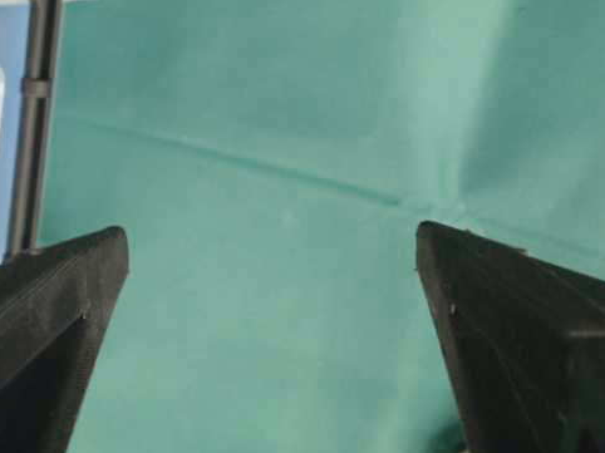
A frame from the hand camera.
From the look of it, the point at (521, 365) is 11.3 centimetres from the camera.
The z-distance from the camera to the point at (311, 255) is 37.3 centimetres.
The image puts the point at (404, 260) at a depth of 37.3 centimetres.
For the point at (291, 79) versus the point at (539, 311), the deeper object is the point at (291, 79).
